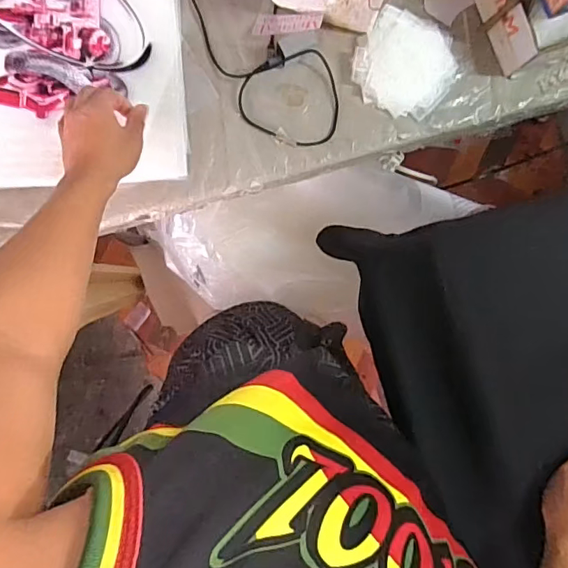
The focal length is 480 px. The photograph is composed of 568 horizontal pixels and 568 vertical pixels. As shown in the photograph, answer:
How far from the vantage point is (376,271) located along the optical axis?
52.4cm

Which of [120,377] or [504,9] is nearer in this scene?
[504,9]

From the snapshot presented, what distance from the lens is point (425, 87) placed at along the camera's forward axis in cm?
59.1

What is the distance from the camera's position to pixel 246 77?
0.594 metres

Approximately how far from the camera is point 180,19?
59.5cm

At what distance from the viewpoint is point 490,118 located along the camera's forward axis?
0.607m

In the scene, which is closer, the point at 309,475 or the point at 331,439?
the point at 309,475

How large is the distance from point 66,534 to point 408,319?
1.276ft

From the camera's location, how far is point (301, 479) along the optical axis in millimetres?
231

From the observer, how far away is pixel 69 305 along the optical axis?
1.303 feet

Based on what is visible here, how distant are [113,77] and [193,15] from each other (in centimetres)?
13.2

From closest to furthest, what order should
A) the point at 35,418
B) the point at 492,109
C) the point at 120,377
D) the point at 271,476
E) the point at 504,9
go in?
the point at 271,476, the point at 35,418, the point at 504,9, the point at 492,109, the point at 120,377

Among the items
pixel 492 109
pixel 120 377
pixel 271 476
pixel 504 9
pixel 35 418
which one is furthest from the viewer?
pixel 120 377

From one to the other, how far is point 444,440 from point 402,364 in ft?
0.267

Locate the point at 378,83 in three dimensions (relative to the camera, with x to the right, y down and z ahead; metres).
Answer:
(0.124, -0.263, 0.592)

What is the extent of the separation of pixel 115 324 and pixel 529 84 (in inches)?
44.51

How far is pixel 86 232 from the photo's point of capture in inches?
17.60

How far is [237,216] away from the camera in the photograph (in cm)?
82.6

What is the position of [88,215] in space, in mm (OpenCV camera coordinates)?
(-184, -67, 453)

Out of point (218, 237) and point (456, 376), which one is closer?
point (456, 376)

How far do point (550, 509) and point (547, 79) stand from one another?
51.6cm

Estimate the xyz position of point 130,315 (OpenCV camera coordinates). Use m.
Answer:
(-0.412, 0.078, 1.319)

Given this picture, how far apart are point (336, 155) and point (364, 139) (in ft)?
0.146
